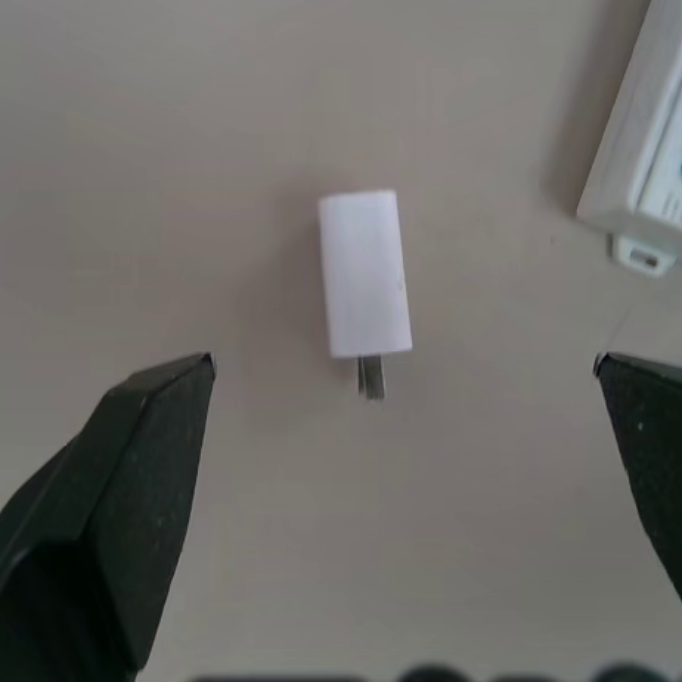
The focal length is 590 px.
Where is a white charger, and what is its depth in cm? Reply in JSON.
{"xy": [360, 239], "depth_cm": 16.2}
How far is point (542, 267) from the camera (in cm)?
20.2
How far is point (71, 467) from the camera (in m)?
0.064
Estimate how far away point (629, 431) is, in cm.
9.2
